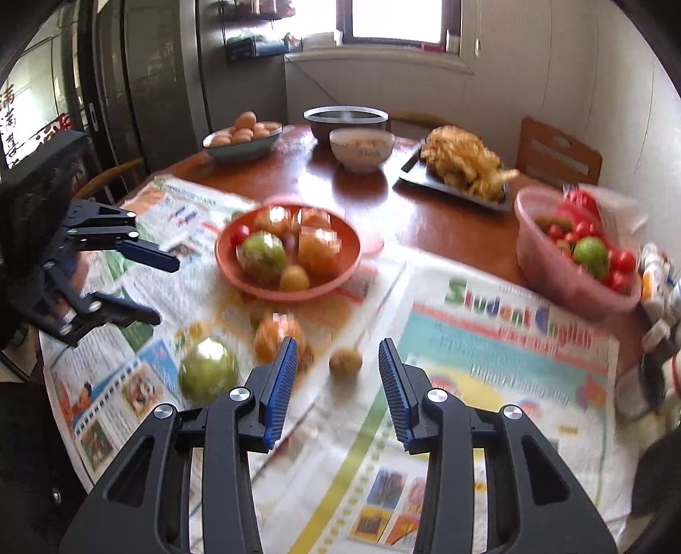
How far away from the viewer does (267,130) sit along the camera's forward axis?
50.3cm

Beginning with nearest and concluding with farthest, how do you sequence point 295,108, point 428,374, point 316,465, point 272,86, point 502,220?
point 316,465 < point 428,374 < point 502,220 < point 272,86 < point 295,108

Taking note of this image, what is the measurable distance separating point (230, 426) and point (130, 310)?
12.8cm

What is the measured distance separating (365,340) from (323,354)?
0.035 meters

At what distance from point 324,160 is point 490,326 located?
16.29 inches

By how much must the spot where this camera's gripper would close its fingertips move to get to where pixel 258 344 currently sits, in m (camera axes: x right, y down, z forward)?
(-0.056, 0.008, 0.043)

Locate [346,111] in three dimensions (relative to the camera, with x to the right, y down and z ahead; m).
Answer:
(0.022, -0.416, 0.544)

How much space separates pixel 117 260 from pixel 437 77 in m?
1.295

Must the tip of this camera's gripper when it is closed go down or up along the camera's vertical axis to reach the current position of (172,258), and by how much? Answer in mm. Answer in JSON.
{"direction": "up", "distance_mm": 54}

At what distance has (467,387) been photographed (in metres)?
0.171

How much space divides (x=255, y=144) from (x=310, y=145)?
139mm

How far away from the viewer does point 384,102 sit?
1.021m

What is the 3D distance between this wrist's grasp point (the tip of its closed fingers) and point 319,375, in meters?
0.064

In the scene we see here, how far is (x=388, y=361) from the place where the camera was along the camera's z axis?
0.102 m

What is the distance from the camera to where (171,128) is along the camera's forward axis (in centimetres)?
74.8

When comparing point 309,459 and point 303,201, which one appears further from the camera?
point 303,201

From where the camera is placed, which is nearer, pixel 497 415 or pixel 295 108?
pixel 497 415

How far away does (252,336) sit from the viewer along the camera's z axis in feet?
0.673

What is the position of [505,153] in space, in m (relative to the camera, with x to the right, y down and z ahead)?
(0.801, -0.605, 0.945)

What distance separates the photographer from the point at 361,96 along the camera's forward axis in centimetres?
103.4

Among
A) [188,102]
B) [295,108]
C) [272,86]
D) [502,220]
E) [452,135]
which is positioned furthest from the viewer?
[295,108]

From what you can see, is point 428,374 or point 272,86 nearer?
point 428,374

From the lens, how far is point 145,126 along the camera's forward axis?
2.558ft

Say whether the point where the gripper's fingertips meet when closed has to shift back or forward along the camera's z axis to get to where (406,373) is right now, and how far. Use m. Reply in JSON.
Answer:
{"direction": "back", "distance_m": 0.036}

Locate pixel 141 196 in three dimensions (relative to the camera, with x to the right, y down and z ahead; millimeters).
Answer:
(-405, -174, 407)

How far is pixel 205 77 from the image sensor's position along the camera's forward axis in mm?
638

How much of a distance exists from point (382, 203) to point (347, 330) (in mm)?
213
